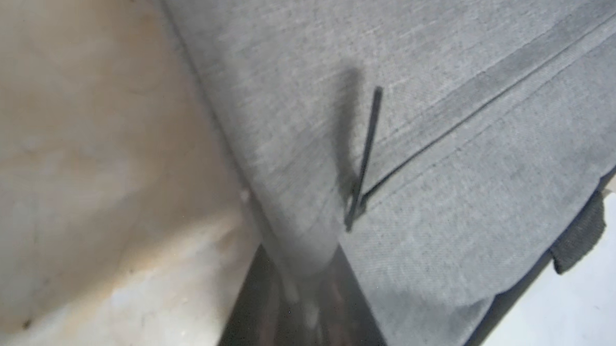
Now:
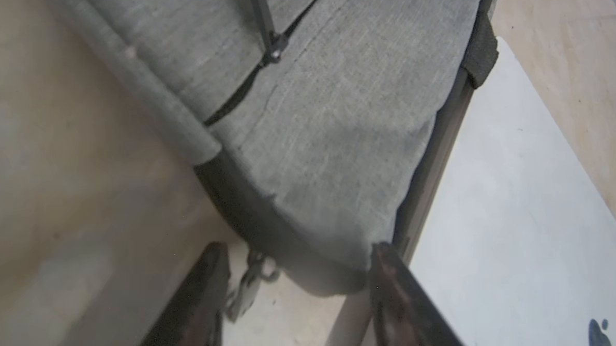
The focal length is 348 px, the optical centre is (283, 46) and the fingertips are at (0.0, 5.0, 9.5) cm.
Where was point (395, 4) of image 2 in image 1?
[497, 171]
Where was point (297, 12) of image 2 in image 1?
[389, 169]
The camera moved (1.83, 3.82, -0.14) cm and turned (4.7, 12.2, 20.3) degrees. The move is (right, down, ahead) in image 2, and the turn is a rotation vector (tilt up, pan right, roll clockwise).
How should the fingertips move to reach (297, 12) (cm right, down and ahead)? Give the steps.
Match in image 1: (389, 169)
Lens distortion: small
With the camera's turn undone = (389, 169) rotated by (-4.7, -12.2, -20.3) degrees = (355, 163)
Parallax in y = 163 - 12 = 151 px
Pixels from centre = 163 - 46 = 117 px
Depth = (focal length * move down - pixels from centre * move ahead) / parallax = (348 * 3.82 - 117 * (-0.14)) / 151 = (1329.36 - (-16.38)) / 151 = 1345.74 / 151 = 8.9 cm
Right of the camera = (x - centre x) * depth / focal length = (297 - 283) * 8.9 / 348 = 0.4 cm
Down from the camera = (y - centre y) * depth / focal length = (12 - 46) * 8.9 / 348 = -0.9 cm
From the fingertips = (right, down, depth) - fingertips = (0.4, -0.9, 8.9) - (0.0, 5.0, 9.5) = (0.4, -5.9, -0.6) cm
Between the fingers? no
